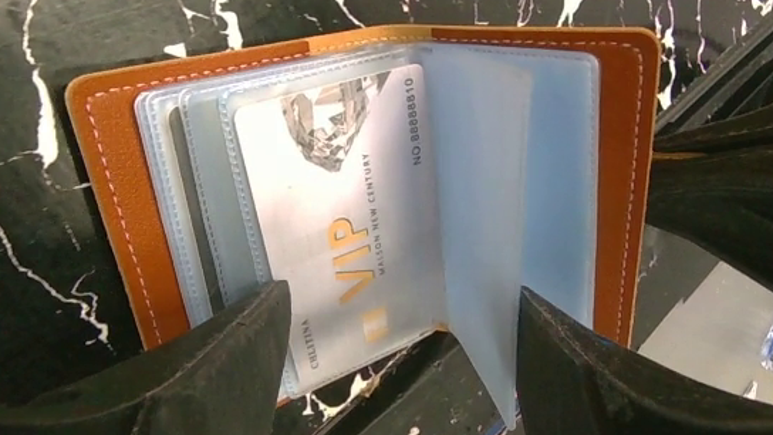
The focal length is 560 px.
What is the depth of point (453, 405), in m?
0.24
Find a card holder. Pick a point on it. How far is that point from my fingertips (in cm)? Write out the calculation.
Where the fingertips would meet: at (396, 296), depth ≈ 14.9 cm
Card holder: at (532, 186), depth ≈ 14.6 cm
Forward = object depth - fingertip depth = 14.6 - 14.9 = -0.3 cm
Right of the fingertips ≈ 3.6 cm
Down from the fingertips ≈ -2.9 cm
Total distance = √(forward² + right² + down²) = √((-0.3)² + 3.6² + (-2.9)²) = 4.6 cm
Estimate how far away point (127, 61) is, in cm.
12.1
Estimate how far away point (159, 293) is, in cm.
13.1
